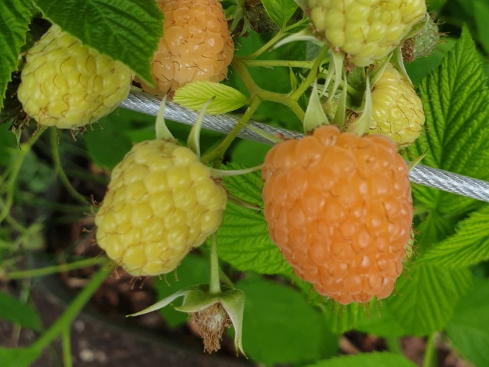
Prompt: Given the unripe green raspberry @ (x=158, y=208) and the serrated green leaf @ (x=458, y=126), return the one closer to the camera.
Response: the unripe green raspberry

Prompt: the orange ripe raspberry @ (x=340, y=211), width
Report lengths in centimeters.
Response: 2.1 centimeters

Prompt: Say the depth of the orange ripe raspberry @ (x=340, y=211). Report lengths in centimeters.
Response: 11.2 centimeters

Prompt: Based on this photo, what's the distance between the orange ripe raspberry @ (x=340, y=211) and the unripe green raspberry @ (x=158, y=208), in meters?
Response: 0.027 meters

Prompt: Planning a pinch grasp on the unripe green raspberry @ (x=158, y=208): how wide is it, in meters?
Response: 0.020 meters

